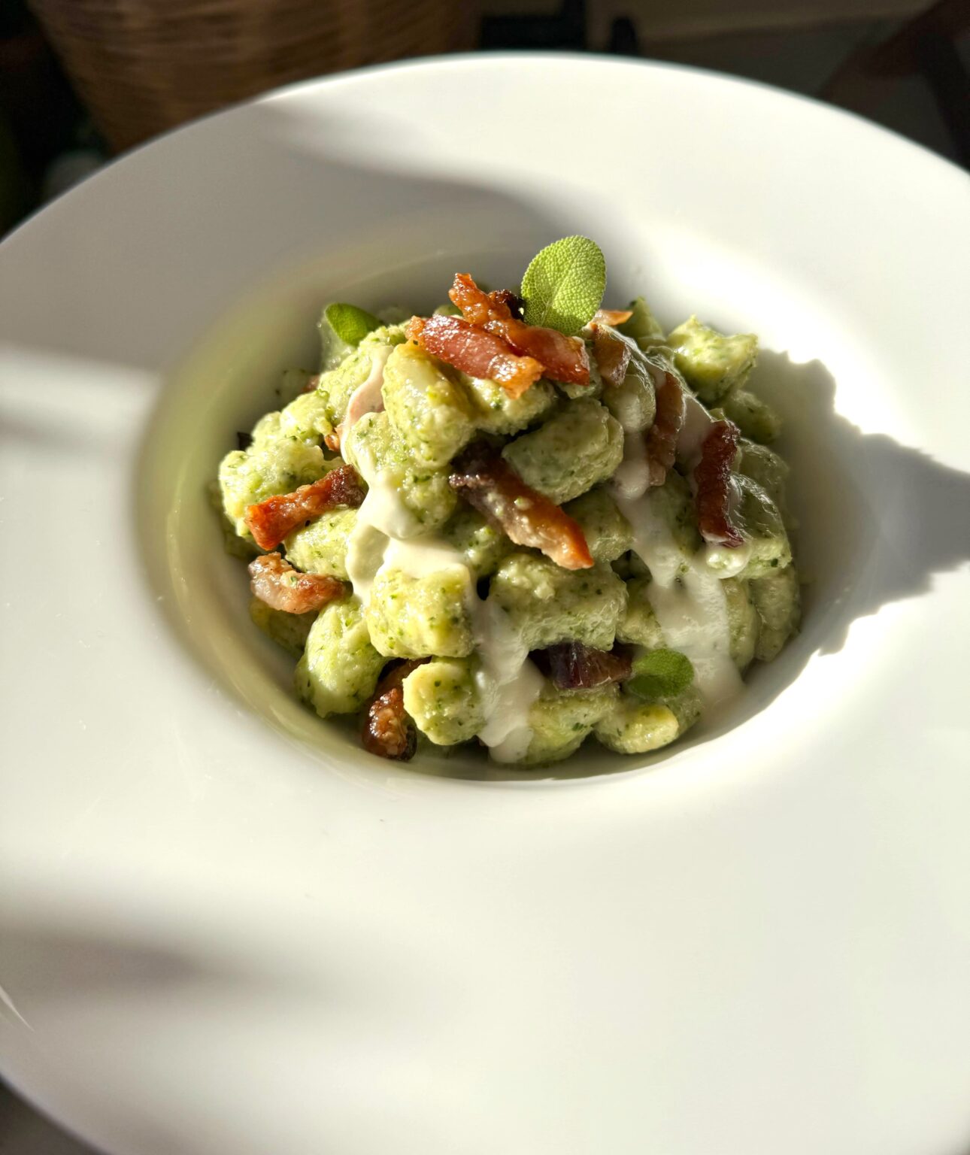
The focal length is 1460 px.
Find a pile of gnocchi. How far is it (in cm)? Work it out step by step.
Position in the image: (519, 525)
Endpoints: (223, 515), (786, 534)
Size in pixels = √((786 - 223)² + (534 - 515)²) = 563 px
Physical size ≈ 12.6 cm
Depth = focal length · physical size / size in pixels = 1460 · 12.6 / 563 = 32.7 cm
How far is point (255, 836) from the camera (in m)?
0.288
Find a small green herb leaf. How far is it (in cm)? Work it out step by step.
Position in the image: (565, 284)
Endpoints: (544, 325), (588, 237)
Size in pixels = √((588 - 544)² + (325 - 237)²) = 98 px
Physical size ≈ 2.1 cm
Depth = focal length · physical size / size in pixels = 1460 · 2.1 / 98 = 31.3 cm
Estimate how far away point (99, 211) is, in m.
0.377
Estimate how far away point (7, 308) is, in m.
0.359
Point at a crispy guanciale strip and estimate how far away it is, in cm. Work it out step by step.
Position in the image: (519, 507)
Endpoints: (457, 456), (590, 566)
Size in pixels = √((590 - 457)² + (566 - 456)²) = 173 px
Physical size ≈ 3.7 cm
Depth = focal length · physical size / size in pixels = 1460 · 3.7 / 173 = 31.2 cm
